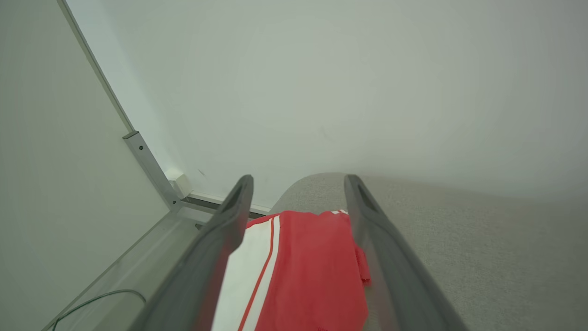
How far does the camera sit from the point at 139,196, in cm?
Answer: I'd estimate 69.1 cm.
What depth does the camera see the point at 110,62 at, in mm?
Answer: Roughly 604 mm from the viewpoint.
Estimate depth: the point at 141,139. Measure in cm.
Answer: The camera is 66.2 cm from the point at 141,139.
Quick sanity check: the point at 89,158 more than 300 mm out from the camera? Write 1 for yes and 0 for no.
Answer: 1
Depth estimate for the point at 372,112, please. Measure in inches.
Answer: It's roughly 17.5 in from the lens.
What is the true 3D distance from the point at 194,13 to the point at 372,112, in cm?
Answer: That's roughly 44.0 cm.
